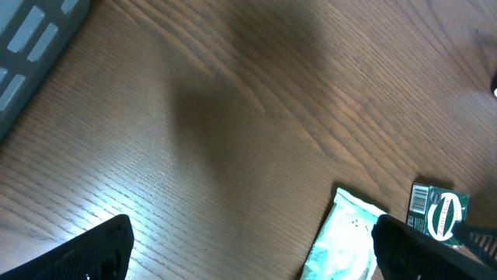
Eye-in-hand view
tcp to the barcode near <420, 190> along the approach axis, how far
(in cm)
Estimated 16.5 cm.
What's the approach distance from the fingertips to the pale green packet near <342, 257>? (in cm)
Still 9.6 cm.
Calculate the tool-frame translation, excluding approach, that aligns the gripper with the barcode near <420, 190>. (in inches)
Aligning the claw with the barcode near <420, 190> in the gripper frame takes 7.8 in to the right and 4.3 in down.
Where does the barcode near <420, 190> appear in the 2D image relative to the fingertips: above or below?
In the 2D image, the barcode near <420, 190> is above the fingertips.
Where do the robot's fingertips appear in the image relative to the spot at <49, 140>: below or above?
The robot's fingertips appear below the spot at <49, 140> in the image.
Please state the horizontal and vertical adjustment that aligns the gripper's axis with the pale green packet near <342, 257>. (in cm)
The gripper should go 8.9 cm to the right and 13.4 cm down.
